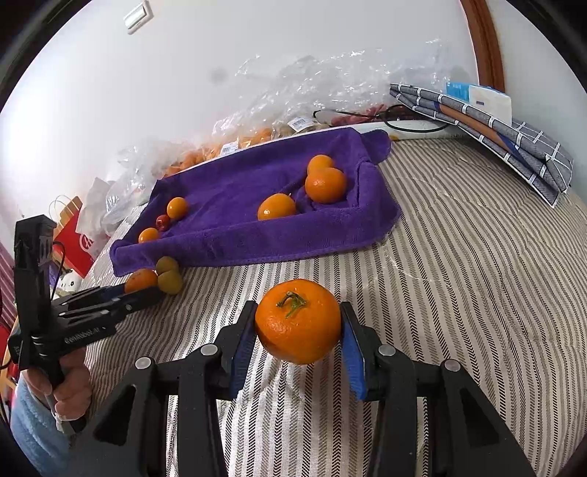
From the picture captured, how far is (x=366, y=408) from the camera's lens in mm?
94

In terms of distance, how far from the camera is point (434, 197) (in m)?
0.192

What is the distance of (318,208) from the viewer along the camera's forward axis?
21.0 centimetres

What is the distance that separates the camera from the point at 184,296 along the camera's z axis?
0.634 ft

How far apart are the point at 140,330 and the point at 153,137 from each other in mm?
564

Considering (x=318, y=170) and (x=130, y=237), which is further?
(x=130, y=237)

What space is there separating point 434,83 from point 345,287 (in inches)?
19.05

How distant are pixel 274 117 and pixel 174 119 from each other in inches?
11.37

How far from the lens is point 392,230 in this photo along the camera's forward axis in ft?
0.583

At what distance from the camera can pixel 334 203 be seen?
207 millimetres

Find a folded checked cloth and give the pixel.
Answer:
(514,146)

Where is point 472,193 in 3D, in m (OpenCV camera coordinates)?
(0.184, -0.060, 0.180)

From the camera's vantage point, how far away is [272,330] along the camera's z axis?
9.7cm

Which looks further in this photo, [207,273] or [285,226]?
[207,273]

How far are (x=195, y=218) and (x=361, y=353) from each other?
28.0 cm

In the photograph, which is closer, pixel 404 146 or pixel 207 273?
pixel 207 273

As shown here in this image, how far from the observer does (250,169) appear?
34.2cm

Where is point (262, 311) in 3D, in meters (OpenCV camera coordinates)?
(-0.017, 0.029, 0.104)
